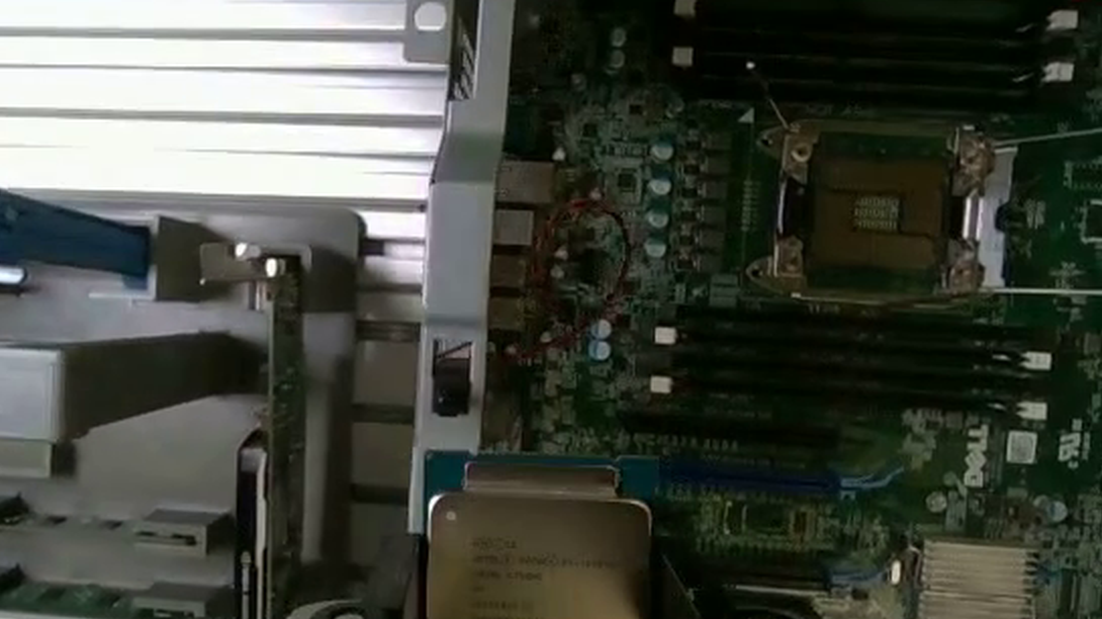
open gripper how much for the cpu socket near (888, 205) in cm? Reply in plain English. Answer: Maybe 8.7 cm.
